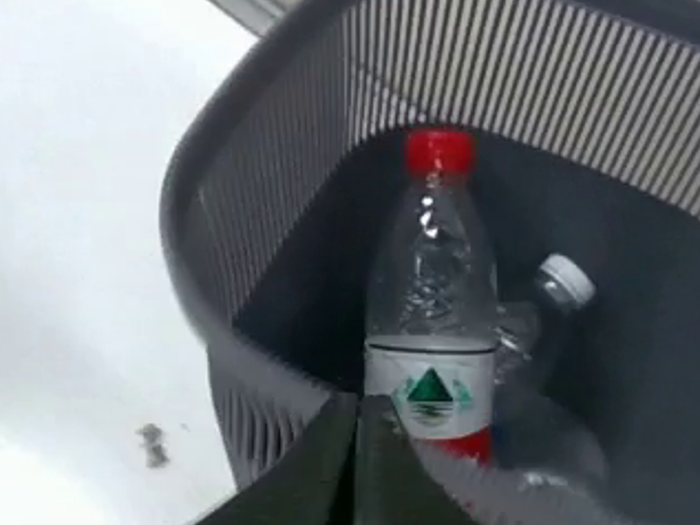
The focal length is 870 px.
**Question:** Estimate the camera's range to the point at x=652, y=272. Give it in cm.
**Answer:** ~45.2 centimetres

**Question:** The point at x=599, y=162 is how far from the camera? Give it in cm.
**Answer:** ~44.2 centimetres

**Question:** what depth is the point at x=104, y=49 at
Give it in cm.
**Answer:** ~76.2 centimetres

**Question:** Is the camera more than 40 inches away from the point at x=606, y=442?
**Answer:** no

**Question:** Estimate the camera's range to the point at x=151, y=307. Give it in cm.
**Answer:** ~60.7 centimetres

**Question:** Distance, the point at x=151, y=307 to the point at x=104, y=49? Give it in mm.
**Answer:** ~274 millimetres

